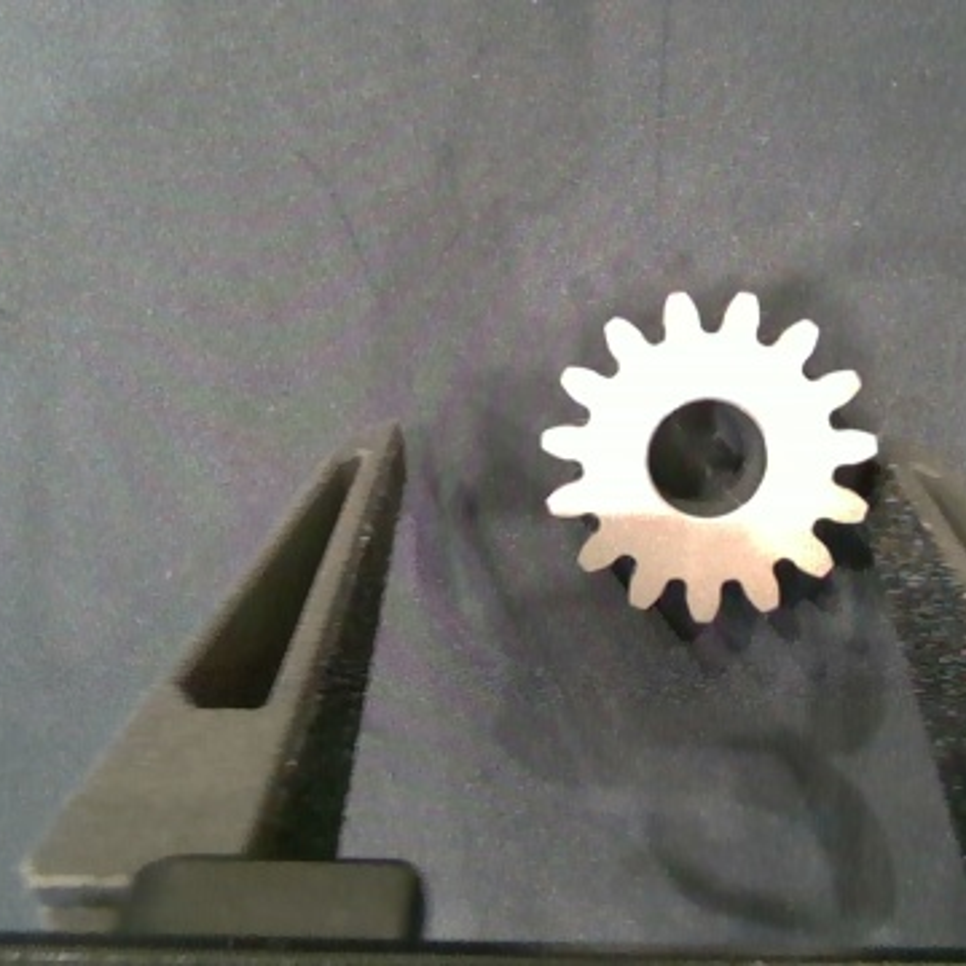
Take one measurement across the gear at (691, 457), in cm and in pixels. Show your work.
True size: about 3.9 cm
Opposite edges: (559, 457), (870, 457)
Apparent size = 870 - 559 = 311 px
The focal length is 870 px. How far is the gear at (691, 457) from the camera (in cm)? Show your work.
Distance from the camera = focal length * true size / apparent size = 870 * 3.9 / 311 = 10.9 cm
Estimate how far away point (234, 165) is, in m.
0.137
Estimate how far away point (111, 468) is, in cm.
14.3
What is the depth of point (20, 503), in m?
0.145
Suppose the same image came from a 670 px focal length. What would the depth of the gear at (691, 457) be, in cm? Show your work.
Distance from the camera = focal length * true size / apparent size = 670 * 3.9 / 311 = 8.4 cm
